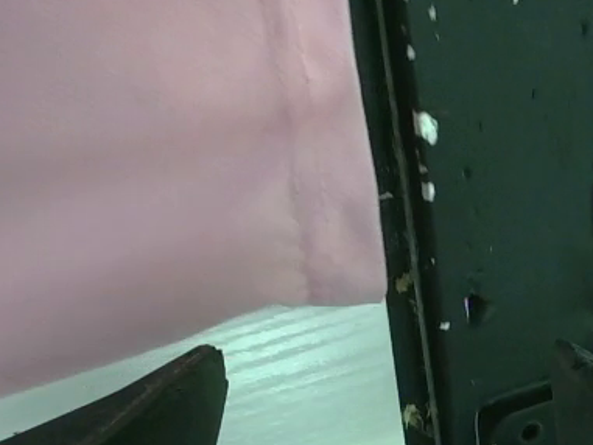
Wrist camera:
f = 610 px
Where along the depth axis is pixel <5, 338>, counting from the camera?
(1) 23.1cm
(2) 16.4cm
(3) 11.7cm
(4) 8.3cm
2
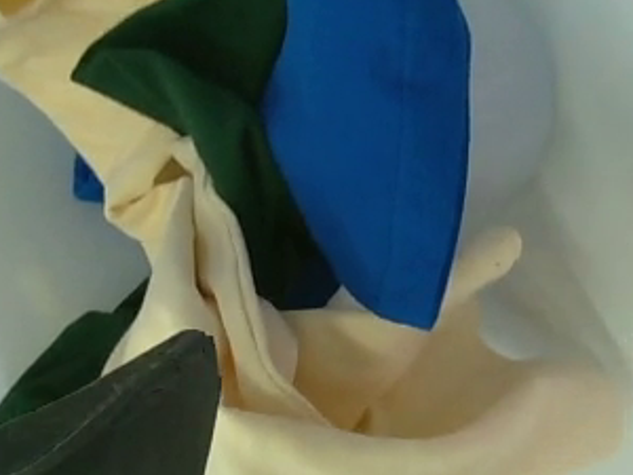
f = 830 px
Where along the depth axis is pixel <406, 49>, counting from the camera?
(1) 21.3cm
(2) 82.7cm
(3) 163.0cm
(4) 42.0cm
1
